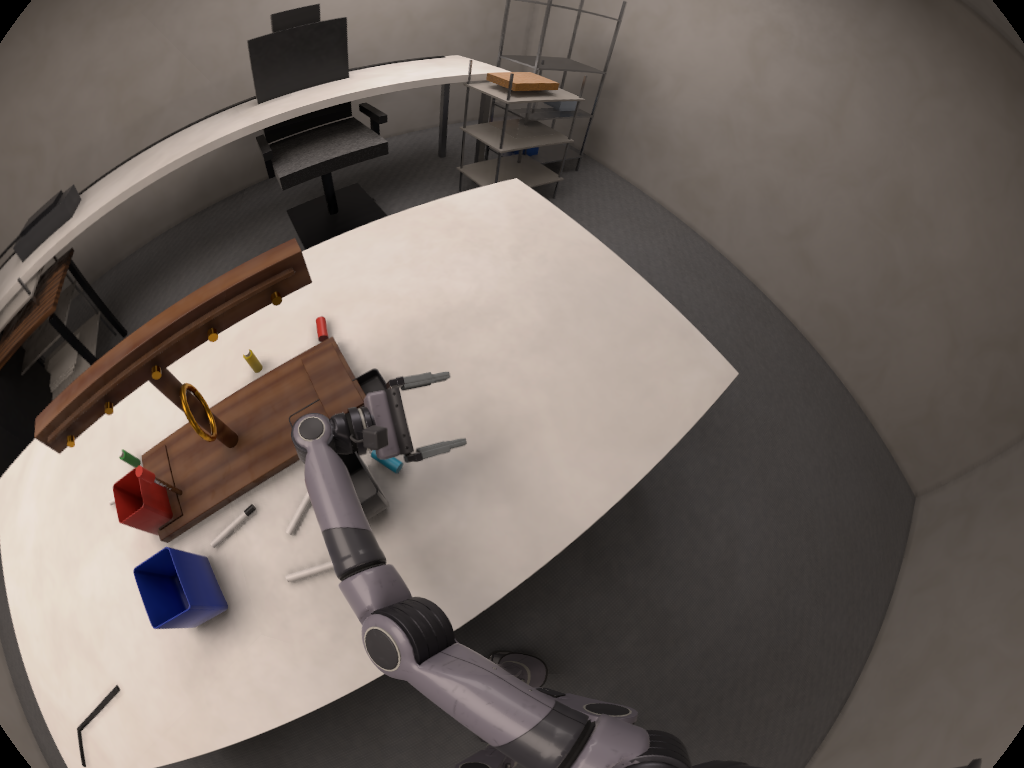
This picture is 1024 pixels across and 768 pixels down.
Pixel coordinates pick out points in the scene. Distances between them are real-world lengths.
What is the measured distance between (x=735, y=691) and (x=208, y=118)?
13.462 ft

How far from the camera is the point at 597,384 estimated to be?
0.84 metres

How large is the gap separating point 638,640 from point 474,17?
457.3 cm

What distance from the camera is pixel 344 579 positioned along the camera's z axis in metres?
0.35

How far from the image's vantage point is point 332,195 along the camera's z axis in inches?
76.02

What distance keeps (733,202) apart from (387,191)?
2.62 m

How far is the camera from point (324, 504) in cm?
39.2

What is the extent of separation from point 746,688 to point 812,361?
2.26m

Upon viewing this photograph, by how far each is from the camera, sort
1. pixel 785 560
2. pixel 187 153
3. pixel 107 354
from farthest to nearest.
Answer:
pixel 785 560
pixel 187 153
pixel 107 354

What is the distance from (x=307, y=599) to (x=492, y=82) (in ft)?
8.66

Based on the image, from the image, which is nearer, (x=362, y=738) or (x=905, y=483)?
(x=362, y=738)

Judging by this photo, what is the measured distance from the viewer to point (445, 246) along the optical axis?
3.315 feet

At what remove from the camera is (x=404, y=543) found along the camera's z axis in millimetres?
610

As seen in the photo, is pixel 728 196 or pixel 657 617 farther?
pixel 728 196

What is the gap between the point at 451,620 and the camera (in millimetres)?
552

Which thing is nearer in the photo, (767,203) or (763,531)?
(763,531)

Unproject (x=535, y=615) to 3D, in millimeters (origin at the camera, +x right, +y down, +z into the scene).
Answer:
(88, 864, 1198)

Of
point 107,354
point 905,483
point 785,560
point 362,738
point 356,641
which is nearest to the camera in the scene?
point 107,354

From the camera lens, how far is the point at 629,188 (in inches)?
112.88

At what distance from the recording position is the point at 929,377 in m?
1.41

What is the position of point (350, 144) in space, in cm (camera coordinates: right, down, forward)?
(-88.7, -131.6, 160.8)

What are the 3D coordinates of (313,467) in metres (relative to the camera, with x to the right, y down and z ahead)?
(-0.250, 0.105, 0.413)

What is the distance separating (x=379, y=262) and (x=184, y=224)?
2.76 meters
